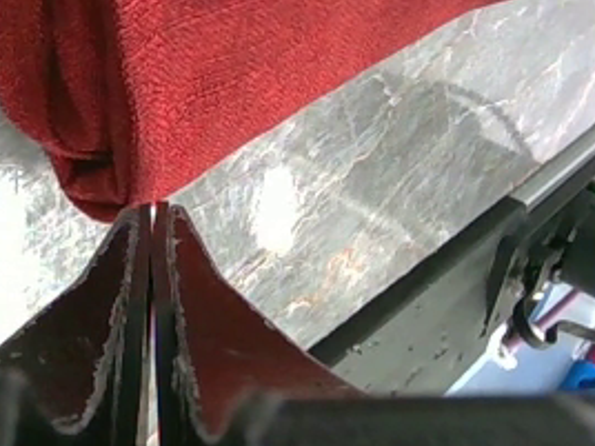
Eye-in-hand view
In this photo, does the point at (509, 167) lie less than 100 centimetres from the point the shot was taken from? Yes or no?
Yes
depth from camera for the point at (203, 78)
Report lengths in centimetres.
15.2 centimetres.
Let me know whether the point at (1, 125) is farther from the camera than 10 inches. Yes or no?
No
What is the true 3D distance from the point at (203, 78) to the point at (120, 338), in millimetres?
Approximately 70 millimetres.
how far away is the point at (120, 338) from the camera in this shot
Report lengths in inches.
Roughly 3.7 inches.
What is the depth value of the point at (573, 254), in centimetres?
Roughly 55.5 centimetres.
